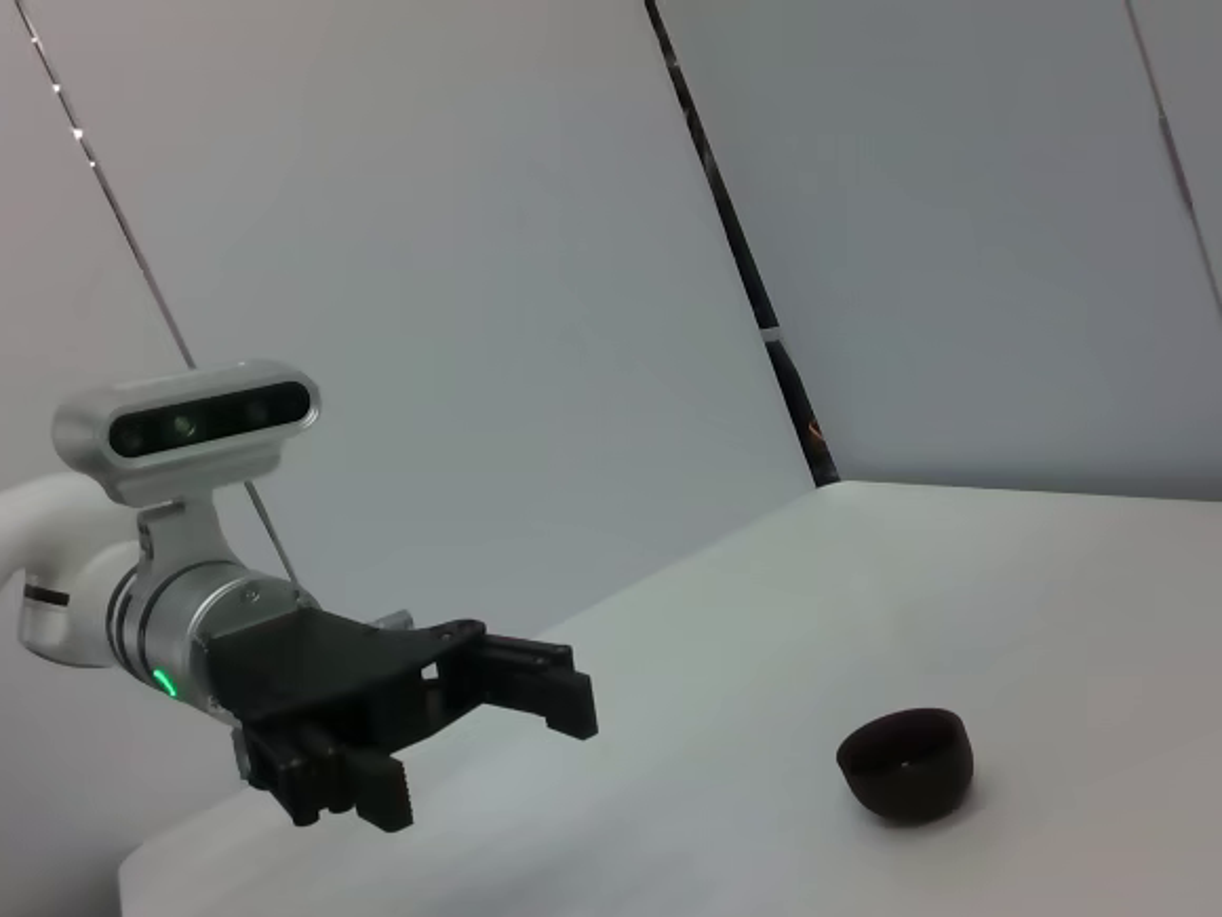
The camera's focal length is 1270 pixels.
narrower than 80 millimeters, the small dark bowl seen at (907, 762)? yep
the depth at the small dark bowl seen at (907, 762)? 0.513 meters
